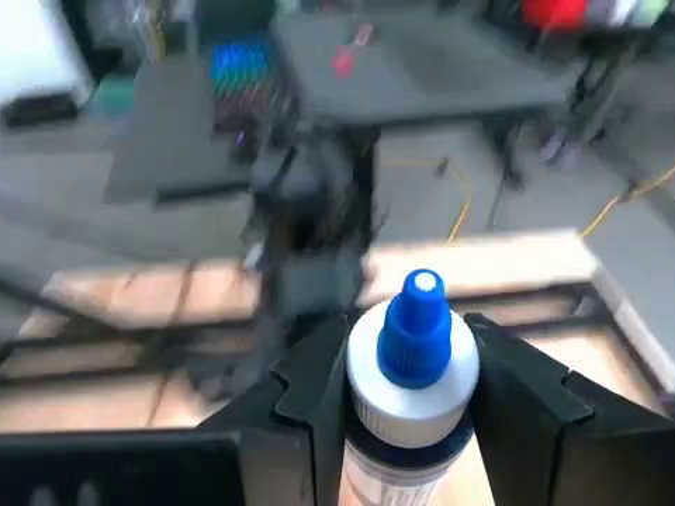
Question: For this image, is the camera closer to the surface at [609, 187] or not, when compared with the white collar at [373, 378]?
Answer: No.

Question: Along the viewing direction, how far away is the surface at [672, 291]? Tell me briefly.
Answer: Somewhere near 1.70m.

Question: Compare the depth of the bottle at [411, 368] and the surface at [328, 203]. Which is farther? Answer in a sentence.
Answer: I think the surface at [328, 203].

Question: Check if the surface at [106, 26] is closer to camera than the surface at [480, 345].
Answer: No.

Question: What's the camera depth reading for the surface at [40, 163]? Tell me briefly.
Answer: 2.56m or so.

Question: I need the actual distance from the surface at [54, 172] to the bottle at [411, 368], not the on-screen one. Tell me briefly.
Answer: Somewhere around 2.84m.

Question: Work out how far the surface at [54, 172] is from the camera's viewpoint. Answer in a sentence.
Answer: It's 2.47m away.

